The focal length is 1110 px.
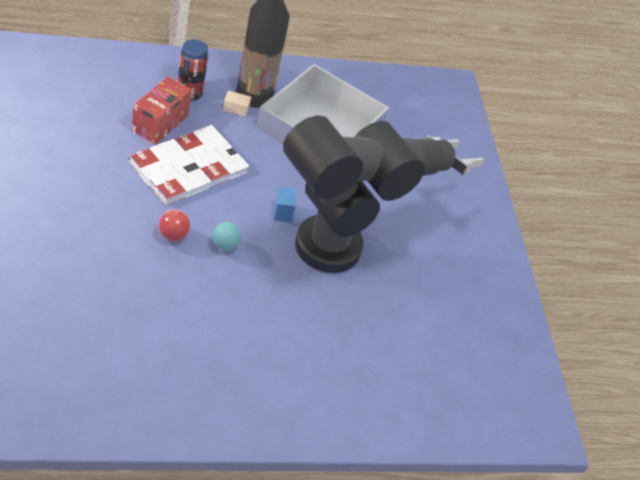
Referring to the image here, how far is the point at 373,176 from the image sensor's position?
207.4cm

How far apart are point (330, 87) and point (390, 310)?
2.081 ft

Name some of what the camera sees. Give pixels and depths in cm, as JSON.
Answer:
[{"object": "book", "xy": [188, 164], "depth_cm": 234.2}, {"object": "box", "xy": [161, 110], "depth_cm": 234.8}]

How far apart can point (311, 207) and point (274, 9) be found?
0.43 meters

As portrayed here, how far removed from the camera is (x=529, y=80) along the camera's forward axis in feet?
14.20

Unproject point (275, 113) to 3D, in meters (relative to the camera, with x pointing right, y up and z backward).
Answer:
(-0.101, 0.288, -2.523)

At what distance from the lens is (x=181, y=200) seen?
7.531ft

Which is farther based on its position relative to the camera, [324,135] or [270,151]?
[270,151]

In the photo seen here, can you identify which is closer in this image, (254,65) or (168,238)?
(168,238)

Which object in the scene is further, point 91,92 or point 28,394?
point 91,92

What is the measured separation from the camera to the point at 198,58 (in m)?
2.41

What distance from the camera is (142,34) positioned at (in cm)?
407.5

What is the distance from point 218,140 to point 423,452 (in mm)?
835

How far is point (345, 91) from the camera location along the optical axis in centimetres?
256.1

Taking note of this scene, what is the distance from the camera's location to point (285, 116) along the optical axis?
252.5cm

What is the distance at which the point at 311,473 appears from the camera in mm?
2978

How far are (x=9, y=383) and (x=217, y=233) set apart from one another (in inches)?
19.77

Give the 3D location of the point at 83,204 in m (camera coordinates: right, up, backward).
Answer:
(-0.478, 0.072, -2.238)
